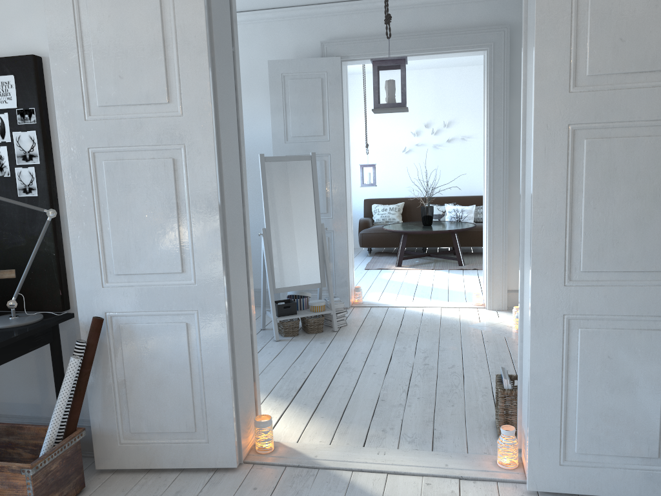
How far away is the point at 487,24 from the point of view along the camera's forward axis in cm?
497

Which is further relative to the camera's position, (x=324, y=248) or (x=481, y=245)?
(x=481, y=245)

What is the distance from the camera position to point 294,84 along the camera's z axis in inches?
206

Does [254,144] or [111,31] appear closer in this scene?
[111,31]

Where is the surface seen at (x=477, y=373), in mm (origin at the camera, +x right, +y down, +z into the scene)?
(959, 751, 3737)

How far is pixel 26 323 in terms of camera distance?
2421mm

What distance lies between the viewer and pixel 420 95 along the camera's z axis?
8983mm

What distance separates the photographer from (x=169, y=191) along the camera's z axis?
2.44 meters

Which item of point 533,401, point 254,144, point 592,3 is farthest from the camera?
point 254,144

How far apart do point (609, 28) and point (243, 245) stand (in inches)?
68.5

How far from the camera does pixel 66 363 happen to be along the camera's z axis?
9.23 feet

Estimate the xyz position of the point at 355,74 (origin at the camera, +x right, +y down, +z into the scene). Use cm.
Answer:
(40, -293, 913)

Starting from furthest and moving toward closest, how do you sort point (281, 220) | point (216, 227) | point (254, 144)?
point (254, 144) > point (281, 220) > point (216, 227)

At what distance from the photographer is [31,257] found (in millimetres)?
2482

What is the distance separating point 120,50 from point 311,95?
9.95ft

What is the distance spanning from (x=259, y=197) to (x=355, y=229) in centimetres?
406

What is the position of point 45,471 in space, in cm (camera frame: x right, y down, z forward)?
(-114, 85, 229)

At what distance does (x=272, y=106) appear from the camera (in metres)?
5.27

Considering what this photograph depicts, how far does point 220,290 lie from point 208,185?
460 millimetres

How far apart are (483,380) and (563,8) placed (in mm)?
2296

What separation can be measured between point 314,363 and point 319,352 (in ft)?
0.79

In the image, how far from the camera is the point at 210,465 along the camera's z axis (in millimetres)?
2633

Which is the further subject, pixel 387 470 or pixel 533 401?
pixel 387 470
